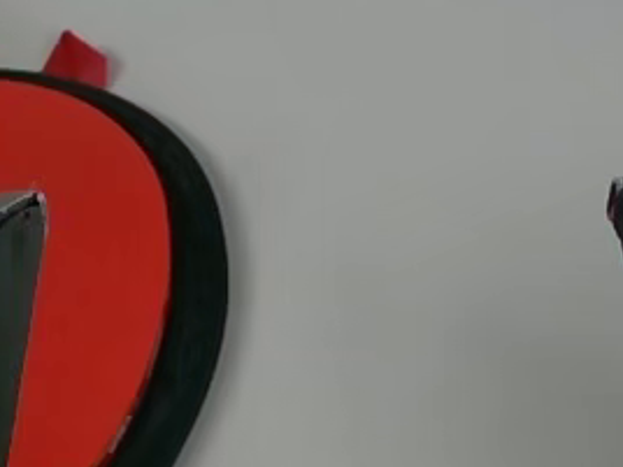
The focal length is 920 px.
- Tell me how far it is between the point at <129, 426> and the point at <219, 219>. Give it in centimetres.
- About 7.2 centimetres, straight-line.
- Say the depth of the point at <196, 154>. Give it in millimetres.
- About 318 millimetres.
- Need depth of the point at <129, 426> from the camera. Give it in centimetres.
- Roughly 25.8 centimetres from the viewpoint.
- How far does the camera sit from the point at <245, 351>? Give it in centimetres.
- Somewhere near 28.0 centimetres.
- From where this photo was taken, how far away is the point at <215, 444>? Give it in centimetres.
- Roughly 26.6 centimetres from the viewpoint.
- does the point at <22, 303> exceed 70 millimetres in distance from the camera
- yes
